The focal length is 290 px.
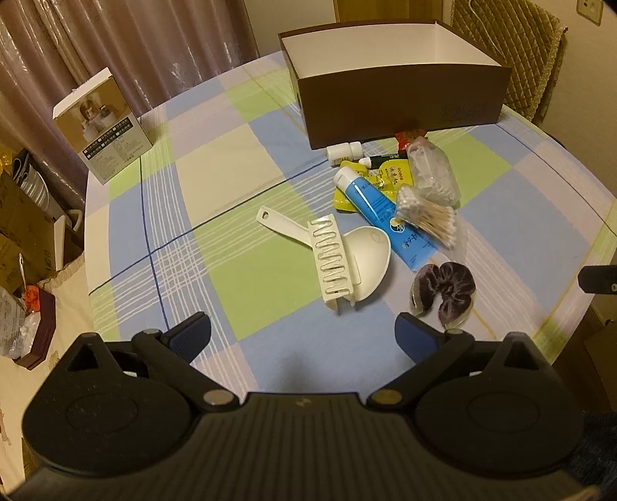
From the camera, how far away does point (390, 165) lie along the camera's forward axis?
0.345 metres

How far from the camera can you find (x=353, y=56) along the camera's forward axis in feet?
1.608

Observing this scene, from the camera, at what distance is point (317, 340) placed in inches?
10.44

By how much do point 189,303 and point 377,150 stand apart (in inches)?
12.76

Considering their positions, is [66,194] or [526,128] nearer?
[526,128]

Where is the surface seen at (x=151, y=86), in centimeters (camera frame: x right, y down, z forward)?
(-80.4, -84.2, 119.9)

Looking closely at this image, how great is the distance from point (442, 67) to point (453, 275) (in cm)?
27.7

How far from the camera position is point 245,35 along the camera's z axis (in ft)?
4.048

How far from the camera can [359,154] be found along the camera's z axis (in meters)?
0.370

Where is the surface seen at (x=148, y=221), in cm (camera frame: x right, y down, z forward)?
(-23.5, -3.6, 39.0)

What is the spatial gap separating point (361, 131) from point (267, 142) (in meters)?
0.150

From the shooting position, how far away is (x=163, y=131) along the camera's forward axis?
52.0cm

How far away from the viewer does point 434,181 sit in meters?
0.296

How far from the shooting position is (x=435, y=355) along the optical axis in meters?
0.077

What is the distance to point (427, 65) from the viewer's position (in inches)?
11.64

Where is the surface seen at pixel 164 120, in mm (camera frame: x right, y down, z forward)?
(-311, -282, 549)

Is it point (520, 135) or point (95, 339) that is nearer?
point (95, 339)

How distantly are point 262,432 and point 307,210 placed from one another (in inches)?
12.37

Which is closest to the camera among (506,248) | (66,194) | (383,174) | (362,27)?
(506,248)

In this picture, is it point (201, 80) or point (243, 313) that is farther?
point (201, 80)

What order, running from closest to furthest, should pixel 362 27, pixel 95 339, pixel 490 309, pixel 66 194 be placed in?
pixel 95 339 < pixel 490 309 < pixel 362 27 < pixel 66 194

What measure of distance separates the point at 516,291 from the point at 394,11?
927 millimetres

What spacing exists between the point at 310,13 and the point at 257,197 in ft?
2.587
